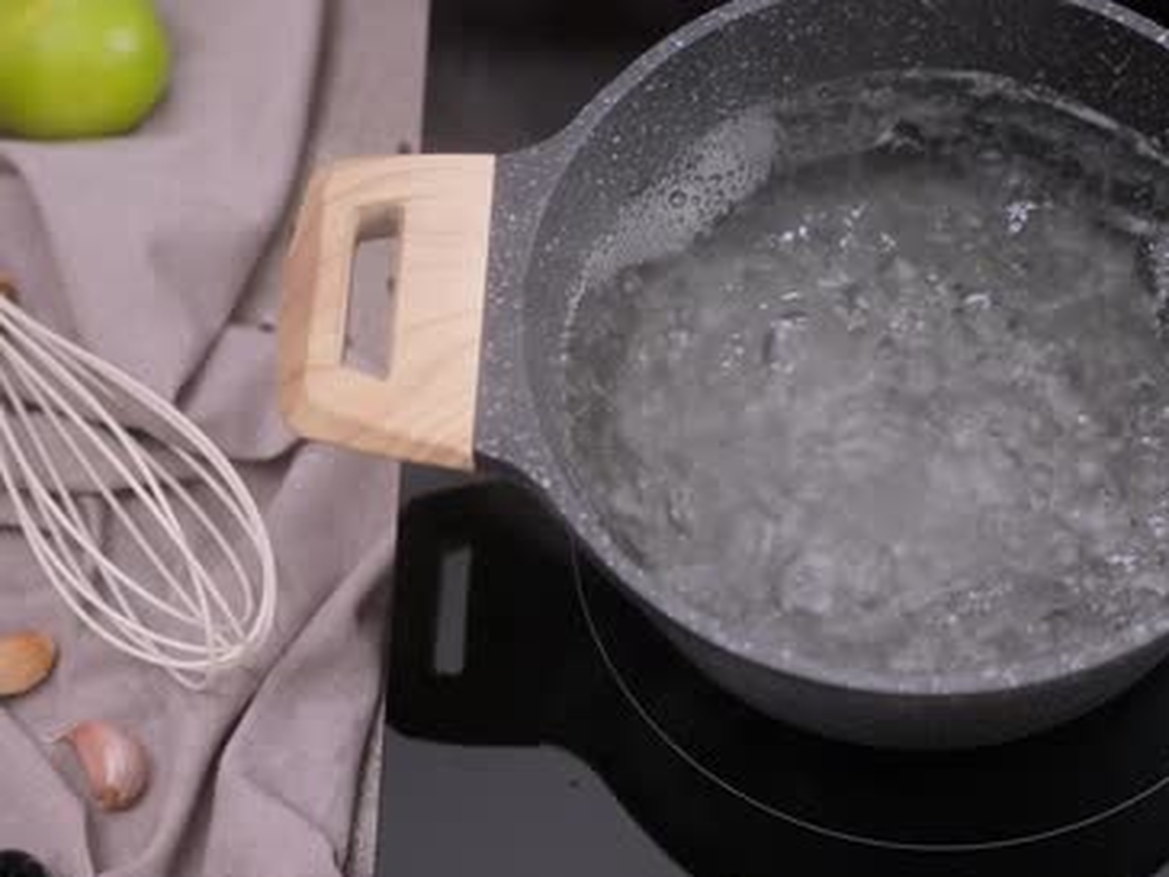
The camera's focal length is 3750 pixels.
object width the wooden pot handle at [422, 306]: 1.8 inches
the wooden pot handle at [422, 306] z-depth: 34.4 inches
